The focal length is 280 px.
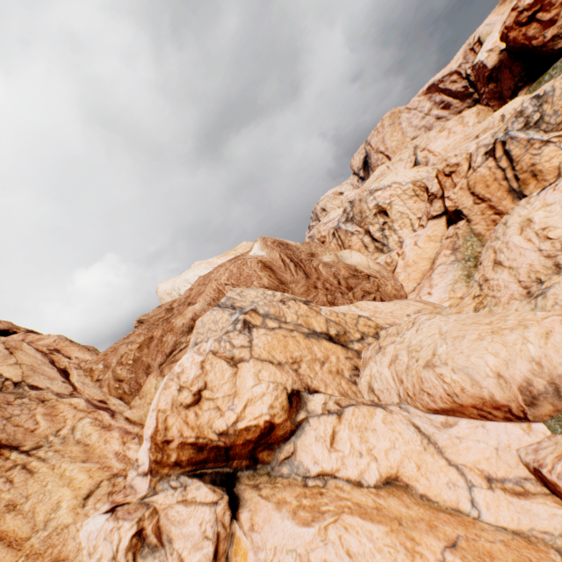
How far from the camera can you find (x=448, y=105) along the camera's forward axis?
73.4 meters

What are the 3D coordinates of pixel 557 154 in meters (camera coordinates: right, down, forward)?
(17.51, -7.99, 17.81)

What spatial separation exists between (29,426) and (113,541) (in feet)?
20.0

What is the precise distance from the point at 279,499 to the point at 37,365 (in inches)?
577

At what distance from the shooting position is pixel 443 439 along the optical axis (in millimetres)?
6918

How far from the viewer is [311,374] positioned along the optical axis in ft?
32.7

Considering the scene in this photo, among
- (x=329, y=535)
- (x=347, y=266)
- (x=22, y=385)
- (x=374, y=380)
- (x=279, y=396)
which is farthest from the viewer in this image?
(x=347, y=266)

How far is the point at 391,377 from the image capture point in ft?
30.4

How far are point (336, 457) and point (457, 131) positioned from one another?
195ft

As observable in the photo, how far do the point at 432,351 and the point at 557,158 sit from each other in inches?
751

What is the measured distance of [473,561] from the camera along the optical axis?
16.0 ft

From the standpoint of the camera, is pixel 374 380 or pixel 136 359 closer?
pixel 374 380

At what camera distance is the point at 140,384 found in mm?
15359

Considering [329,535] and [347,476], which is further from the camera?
[347,476]

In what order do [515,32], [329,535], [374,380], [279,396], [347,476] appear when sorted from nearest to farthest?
1. [329,535]
2. [347,476]
3. [279,396]
4. [374,380]
5. [515,32]

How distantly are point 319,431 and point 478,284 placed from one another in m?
7.02

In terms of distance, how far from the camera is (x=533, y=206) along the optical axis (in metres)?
8.61

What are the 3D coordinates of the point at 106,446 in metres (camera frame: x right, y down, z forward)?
(-6.46, 6.13, 10.41)

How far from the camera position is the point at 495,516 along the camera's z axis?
18.7 ft

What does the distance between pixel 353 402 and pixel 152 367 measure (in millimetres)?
12076

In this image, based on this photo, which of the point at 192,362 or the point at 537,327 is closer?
the point at 537,327

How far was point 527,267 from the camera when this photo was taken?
7969 mm

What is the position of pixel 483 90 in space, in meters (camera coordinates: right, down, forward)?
(41.98, -39.61, 58.28)
